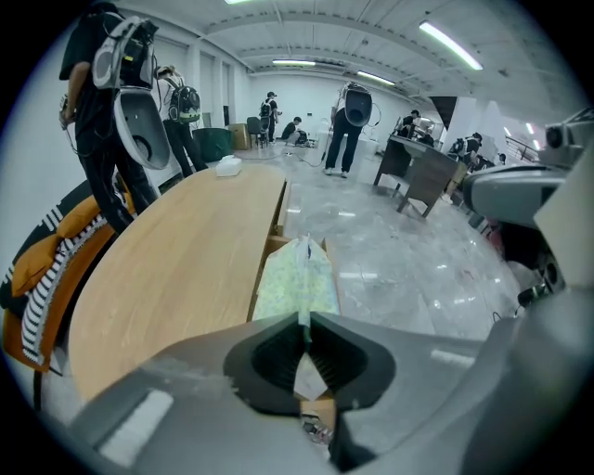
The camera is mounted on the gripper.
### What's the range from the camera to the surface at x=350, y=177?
approximately 195.1cm

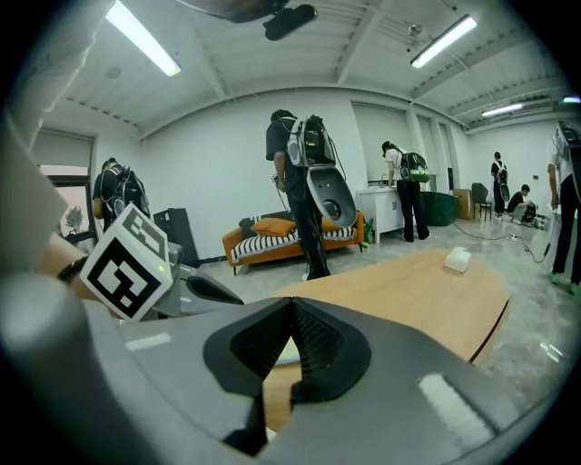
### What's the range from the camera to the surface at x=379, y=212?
approximately 170.2cm

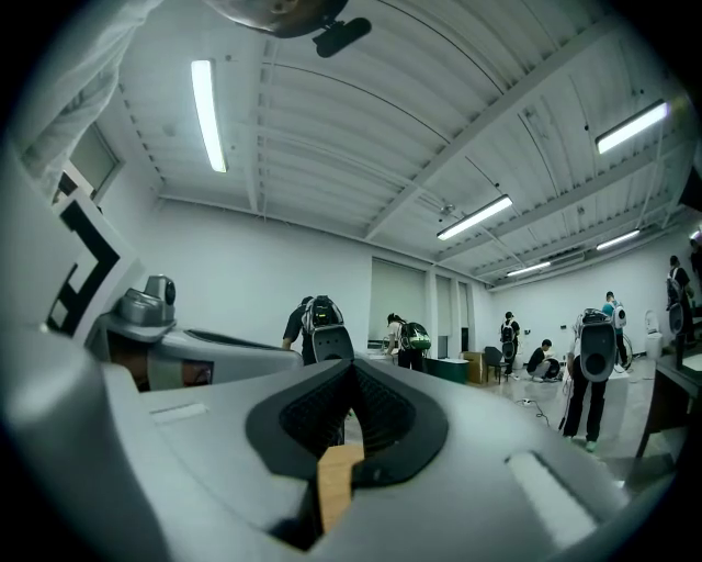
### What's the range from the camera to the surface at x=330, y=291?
approximately 257.1cm

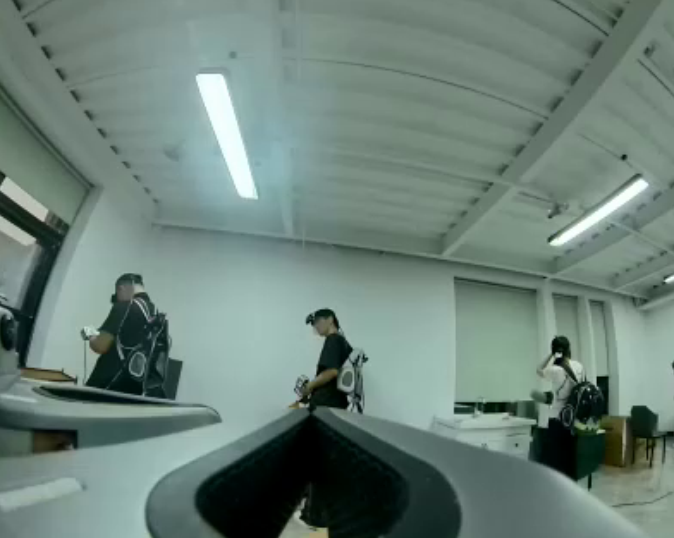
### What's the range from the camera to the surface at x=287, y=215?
approximately 264.3cm

